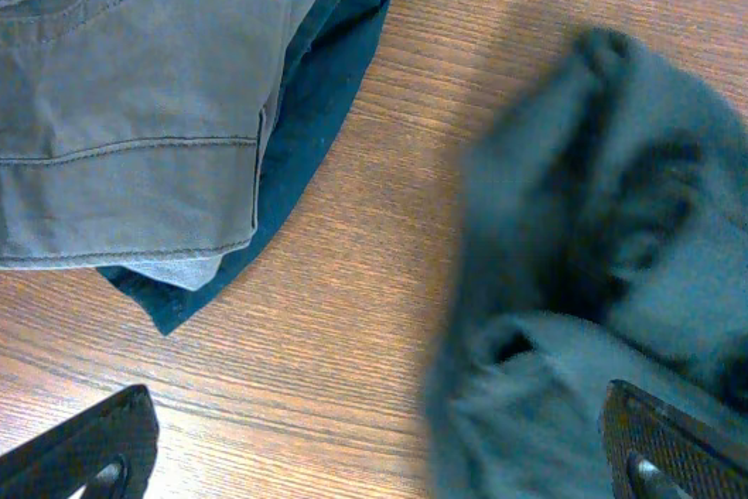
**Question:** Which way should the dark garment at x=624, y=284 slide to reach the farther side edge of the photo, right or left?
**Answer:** Left.

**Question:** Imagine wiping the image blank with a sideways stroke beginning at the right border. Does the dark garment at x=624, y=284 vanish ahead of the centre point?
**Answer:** Yes.

